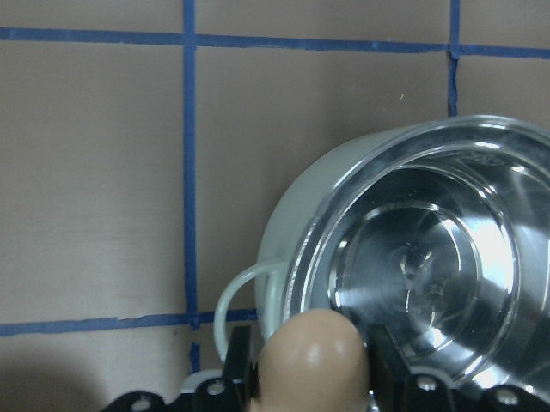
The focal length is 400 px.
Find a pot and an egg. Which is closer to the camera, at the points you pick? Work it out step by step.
Pot: pixel (413, 231), depth ≈ 33.5 cm
Egg: pixel (314, 360), depth ≈ 13.2 cm
Compare the depths: 13.2 < 33.5
Closer to the camera: egg
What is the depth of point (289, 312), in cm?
22.8
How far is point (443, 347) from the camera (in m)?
0.338
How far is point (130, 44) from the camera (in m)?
0.331
